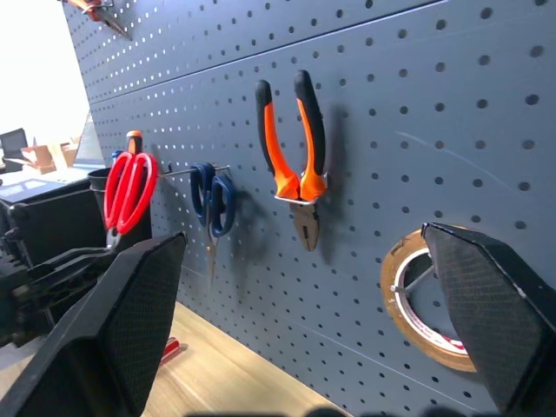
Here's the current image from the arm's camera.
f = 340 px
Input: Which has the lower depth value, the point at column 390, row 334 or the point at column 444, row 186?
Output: the point at column 444, row 186
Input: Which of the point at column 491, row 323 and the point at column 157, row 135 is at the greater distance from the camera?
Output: the point at column 157, row 135
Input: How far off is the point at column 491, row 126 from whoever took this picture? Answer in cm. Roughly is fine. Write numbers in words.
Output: nineteen centimetres
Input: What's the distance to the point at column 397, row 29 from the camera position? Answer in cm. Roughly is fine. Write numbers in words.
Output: twenty-one centimetres
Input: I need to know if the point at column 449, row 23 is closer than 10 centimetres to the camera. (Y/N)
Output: N
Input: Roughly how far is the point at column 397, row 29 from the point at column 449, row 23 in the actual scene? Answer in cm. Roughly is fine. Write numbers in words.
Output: three centimetres
